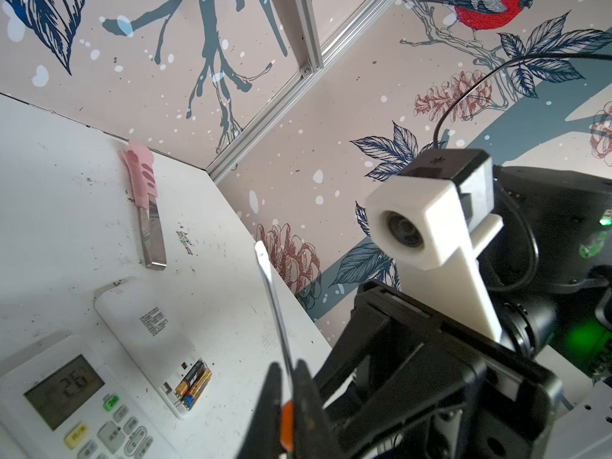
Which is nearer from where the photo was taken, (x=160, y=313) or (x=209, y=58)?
(x=160, y=313)

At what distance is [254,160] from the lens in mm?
764

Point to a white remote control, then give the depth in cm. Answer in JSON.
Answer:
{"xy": [147, 330], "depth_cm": 23.3}

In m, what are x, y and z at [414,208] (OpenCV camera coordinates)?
(0.040, -0.007, 0.100)

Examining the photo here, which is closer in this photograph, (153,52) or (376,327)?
(376,327)

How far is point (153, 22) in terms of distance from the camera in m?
0.378

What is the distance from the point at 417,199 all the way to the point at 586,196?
0.364 ft

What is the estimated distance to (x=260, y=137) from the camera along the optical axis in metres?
0.760

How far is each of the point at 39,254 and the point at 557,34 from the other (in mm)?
984

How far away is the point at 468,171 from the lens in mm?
103

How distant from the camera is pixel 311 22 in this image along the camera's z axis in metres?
0.538

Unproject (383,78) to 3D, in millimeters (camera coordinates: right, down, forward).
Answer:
(201, -372, 688)

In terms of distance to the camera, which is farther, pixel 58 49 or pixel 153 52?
pixel 153 52

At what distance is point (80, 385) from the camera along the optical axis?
0.543 ft

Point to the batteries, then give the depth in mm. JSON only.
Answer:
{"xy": [192, 383], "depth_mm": 245}

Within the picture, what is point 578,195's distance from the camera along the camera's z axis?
146 millimetres

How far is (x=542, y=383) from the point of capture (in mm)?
111

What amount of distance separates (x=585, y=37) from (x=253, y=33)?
0.719 meters

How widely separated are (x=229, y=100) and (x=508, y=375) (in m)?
0.670

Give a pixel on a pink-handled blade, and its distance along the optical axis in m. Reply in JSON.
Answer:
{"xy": [145, 214], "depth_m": 0.342}
